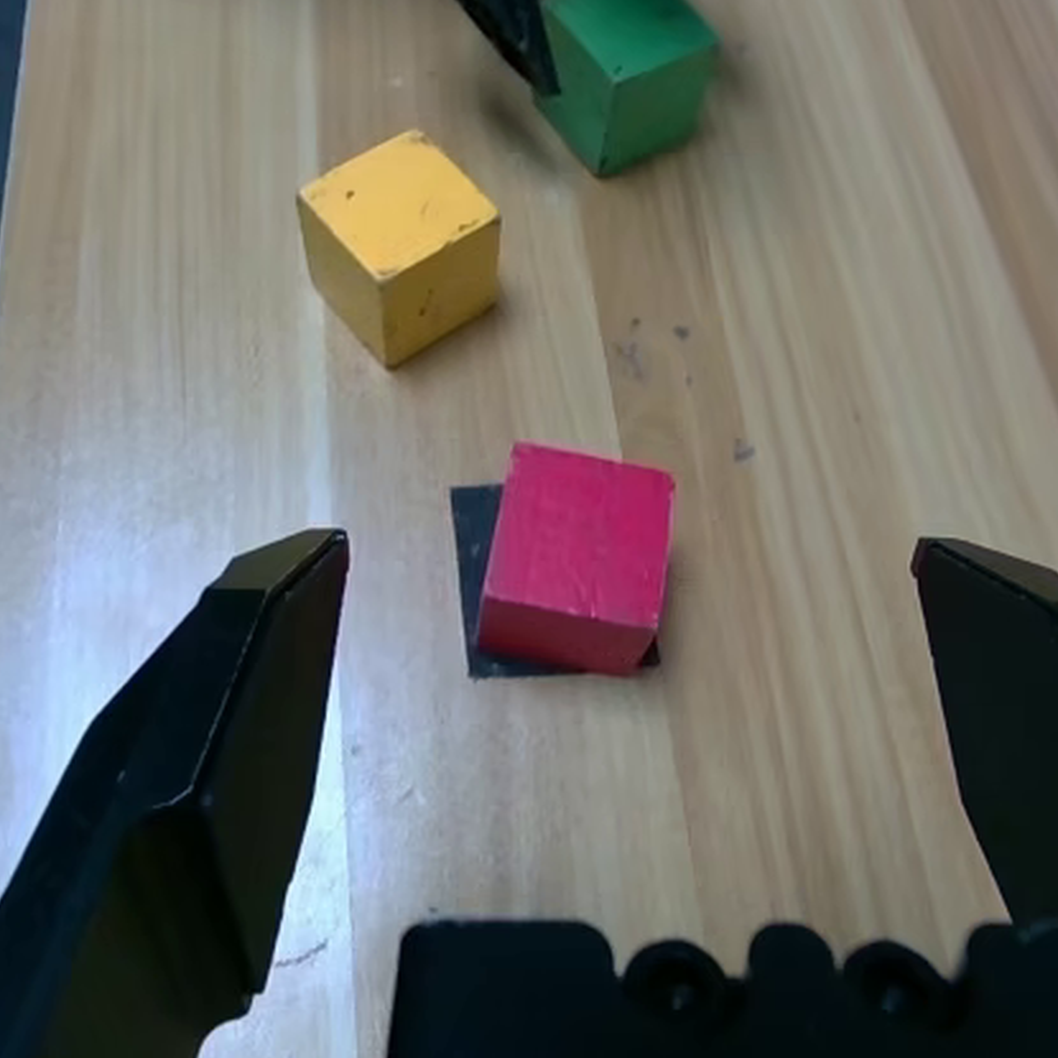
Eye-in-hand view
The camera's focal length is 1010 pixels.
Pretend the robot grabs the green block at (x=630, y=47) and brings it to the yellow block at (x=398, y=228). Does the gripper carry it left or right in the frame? left
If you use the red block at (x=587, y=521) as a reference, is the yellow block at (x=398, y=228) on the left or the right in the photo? left
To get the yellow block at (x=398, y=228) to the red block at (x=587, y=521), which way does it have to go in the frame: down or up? down
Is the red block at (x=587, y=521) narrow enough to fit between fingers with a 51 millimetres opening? yes
